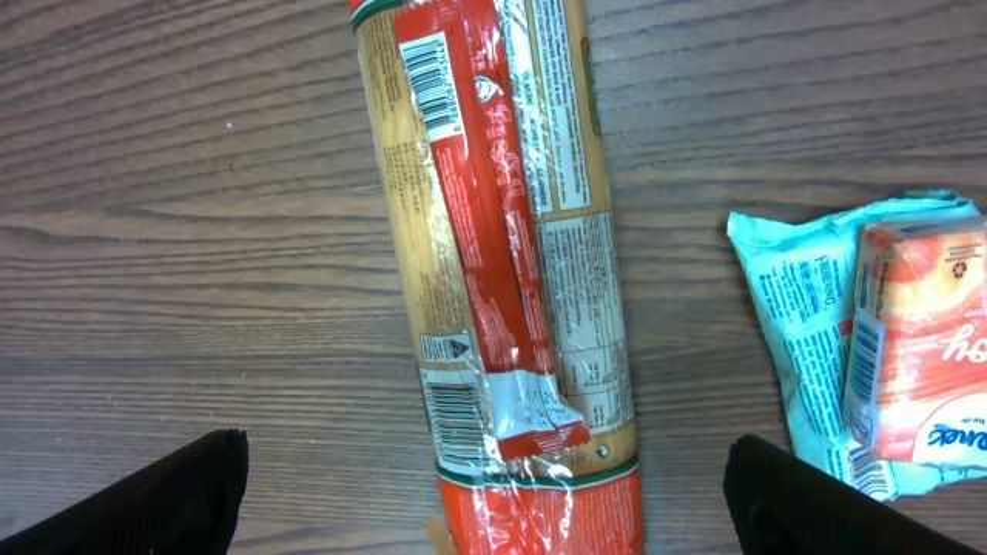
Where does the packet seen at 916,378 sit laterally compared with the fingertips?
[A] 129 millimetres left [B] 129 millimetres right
B
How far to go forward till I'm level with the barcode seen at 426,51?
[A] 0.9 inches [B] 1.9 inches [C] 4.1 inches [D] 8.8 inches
C
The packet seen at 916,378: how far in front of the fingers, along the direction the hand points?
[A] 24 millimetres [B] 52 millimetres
B
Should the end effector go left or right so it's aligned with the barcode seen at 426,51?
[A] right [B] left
B
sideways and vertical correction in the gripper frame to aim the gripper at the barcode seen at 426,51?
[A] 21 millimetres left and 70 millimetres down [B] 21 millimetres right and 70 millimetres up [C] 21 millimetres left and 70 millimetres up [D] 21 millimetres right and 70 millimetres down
C
